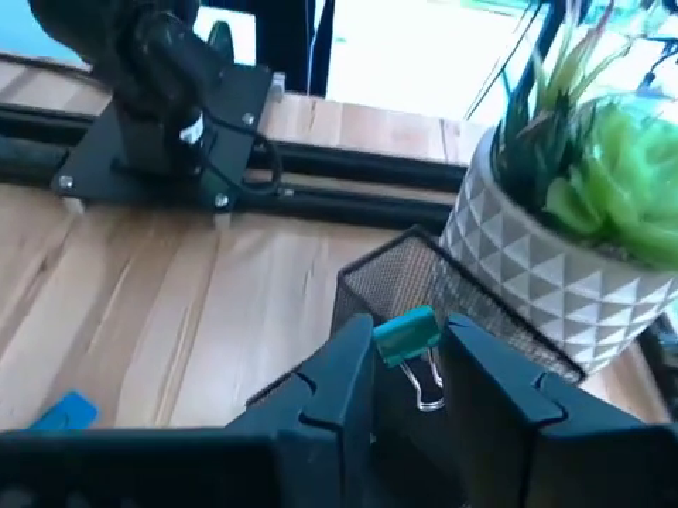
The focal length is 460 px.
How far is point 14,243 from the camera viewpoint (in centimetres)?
31.8

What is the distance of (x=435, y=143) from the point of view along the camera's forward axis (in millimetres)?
455

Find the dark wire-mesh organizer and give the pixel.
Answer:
[423, 288]

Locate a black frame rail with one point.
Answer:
(345, 206)

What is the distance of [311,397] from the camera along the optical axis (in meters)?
0.067

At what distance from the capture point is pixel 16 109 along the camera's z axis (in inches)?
14.76

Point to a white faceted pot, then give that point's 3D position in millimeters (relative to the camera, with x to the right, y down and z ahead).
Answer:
(585,268), at (108, 6, 195)

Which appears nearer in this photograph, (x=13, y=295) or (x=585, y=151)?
(x=585, y=151)

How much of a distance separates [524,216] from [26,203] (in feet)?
1.105

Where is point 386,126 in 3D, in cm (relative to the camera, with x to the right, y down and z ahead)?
(4.8, -12.9, 46.4)

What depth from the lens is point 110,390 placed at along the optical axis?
0.853 ft

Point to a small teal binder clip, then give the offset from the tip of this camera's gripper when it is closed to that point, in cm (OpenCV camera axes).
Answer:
(404, 332), offset (-0.2, -0.1, -0.2)

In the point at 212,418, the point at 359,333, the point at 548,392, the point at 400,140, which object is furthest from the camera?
the point at 400,140

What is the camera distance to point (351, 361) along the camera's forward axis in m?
0.079

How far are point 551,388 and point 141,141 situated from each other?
0.317 meters

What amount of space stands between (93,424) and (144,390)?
2.8 cm

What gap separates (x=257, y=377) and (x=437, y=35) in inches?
109.20

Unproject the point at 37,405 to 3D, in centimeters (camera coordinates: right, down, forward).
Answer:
(-15.7, 8.0, 25.0)

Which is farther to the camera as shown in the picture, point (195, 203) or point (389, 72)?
point (389, 72)

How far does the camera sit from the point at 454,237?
25.3 cm

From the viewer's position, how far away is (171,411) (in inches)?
10.06
